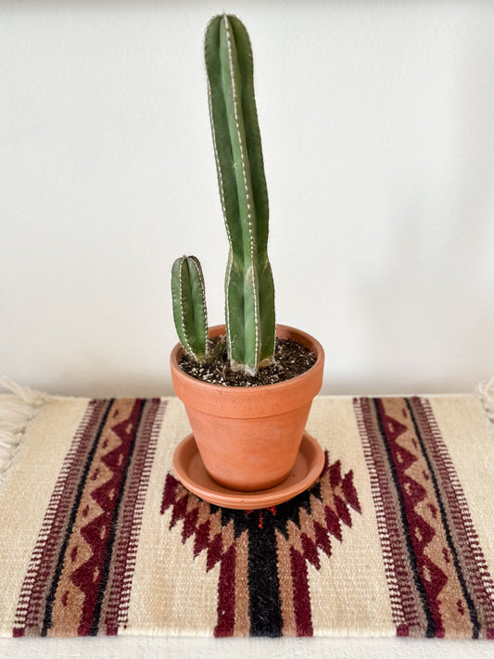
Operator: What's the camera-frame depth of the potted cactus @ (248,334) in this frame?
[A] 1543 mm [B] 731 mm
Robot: [B] 731 mm
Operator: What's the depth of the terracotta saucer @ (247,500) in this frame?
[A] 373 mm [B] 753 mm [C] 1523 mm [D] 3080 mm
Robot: [B] 753 mm
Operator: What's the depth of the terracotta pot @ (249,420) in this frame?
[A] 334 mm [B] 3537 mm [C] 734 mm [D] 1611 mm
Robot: [C] 734 mm
